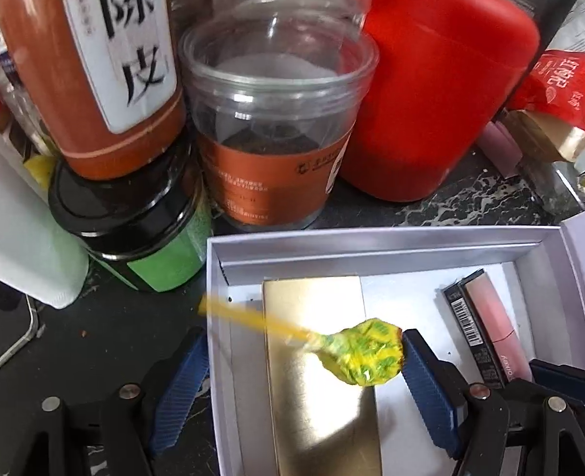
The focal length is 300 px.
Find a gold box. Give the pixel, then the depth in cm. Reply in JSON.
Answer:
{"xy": [322, 408], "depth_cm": 10.4}

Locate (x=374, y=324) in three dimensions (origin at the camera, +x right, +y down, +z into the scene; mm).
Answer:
(30, 32, 104)

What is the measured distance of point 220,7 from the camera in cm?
7.5

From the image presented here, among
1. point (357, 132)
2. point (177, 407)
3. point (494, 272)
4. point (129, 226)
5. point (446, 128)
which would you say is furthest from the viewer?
point (494, 272)

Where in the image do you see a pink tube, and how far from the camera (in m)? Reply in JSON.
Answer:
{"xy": [494, 311], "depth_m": 0.139}

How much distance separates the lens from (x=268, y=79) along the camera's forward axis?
0.087m

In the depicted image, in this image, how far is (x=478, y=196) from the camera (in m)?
0.215

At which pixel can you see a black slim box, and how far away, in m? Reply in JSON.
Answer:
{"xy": [472, 335], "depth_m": 0.151}

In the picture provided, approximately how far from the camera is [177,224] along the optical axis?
4.71 inches

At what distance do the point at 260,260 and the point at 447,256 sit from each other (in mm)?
107

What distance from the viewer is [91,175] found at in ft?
0.309

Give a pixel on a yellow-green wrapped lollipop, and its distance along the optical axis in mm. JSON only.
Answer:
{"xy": [363, 352], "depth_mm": 97}

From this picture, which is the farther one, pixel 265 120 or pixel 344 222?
pixel 344 222

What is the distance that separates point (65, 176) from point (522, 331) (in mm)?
290

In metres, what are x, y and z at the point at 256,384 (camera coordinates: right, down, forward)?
(-0.019, 0.075, 0.139)

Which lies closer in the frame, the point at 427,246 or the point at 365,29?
the point at 365,29

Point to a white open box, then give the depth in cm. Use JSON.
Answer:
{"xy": [380, 243], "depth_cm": 13.5}

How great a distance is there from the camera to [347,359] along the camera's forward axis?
0.099 meters

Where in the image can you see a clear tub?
(274, 127)

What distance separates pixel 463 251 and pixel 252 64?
146 mm

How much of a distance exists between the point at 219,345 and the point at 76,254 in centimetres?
11.3

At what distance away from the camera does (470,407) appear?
0.203ft

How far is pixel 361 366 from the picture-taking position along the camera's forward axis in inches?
3.79
